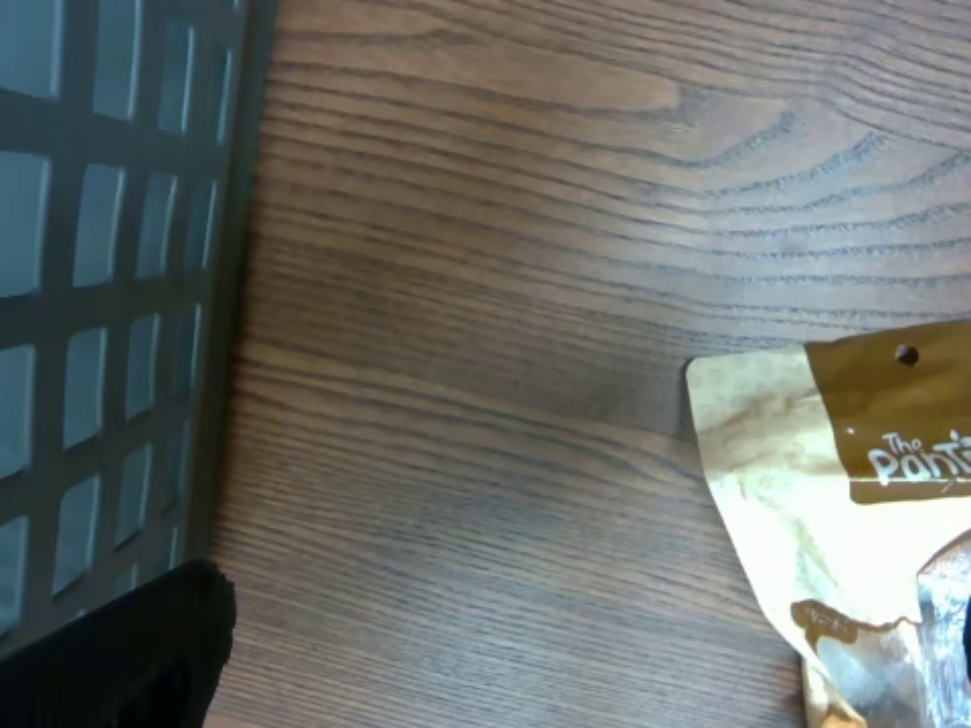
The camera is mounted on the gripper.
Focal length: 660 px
The forward distance from the fingertips along the gripper's axis to the packet is 11.0 centimeters.
The side offset from the fingertips to the packet works out to 10.7 centimeters right.
